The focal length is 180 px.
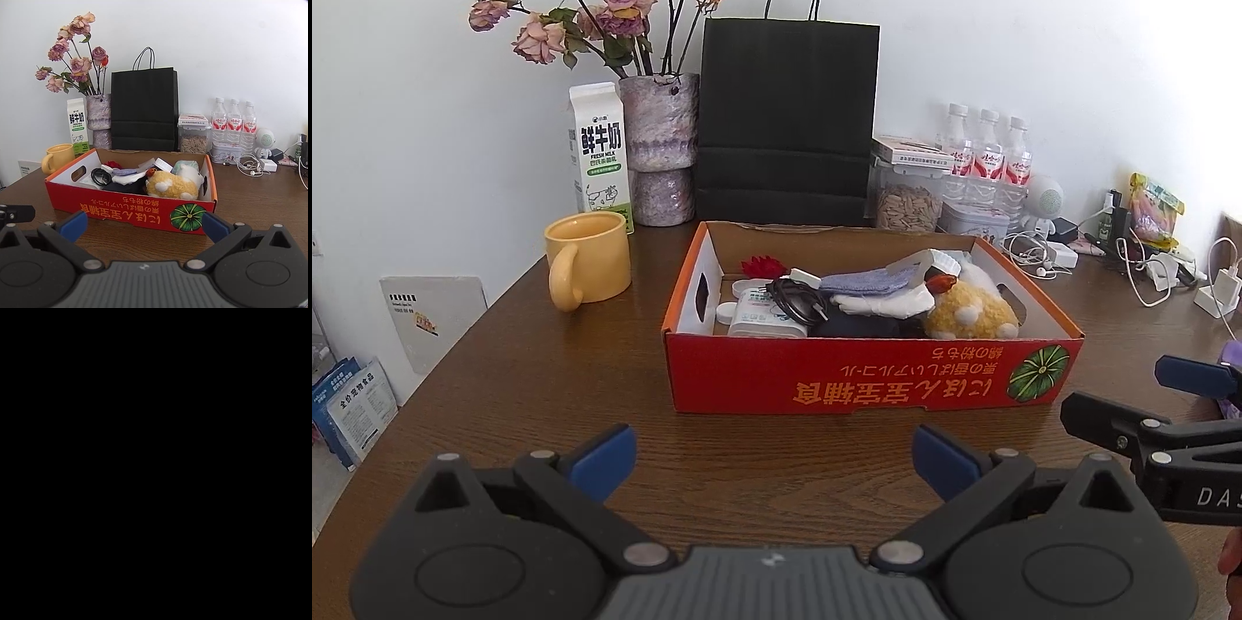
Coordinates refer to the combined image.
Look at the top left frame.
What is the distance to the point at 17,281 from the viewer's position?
31 millimetres

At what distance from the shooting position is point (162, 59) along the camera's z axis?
2.168 ft

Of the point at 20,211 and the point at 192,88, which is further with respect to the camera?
the point at 192,88

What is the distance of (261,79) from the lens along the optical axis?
22.60 inches

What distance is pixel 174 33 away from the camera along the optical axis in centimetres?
61.0

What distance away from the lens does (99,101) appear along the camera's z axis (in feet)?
2.168

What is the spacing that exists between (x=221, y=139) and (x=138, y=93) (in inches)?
14.13

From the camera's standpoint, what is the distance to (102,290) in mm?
38

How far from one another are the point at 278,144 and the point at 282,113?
0.443 feet

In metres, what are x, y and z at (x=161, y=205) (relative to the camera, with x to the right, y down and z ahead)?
(0.012, 0.078, 0.262)

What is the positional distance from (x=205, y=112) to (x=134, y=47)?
0.414 m

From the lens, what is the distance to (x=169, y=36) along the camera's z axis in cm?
62.0

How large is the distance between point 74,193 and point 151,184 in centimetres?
14.4

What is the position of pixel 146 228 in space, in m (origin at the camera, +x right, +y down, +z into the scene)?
(-0.012, 0.129, 0.288)

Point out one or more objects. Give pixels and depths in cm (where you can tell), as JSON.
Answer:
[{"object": "yellow plush toy", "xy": [171, 187], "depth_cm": 31.4}, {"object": "black cable", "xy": [100, 176]}, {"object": "red cardboard box", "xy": [135, 211], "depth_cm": 27.8}]

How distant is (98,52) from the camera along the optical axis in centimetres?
53.5

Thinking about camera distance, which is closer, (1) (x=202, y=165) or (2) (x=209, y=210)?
(2) (x=209, y=210)

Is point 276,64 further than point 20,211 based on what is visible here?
Yes
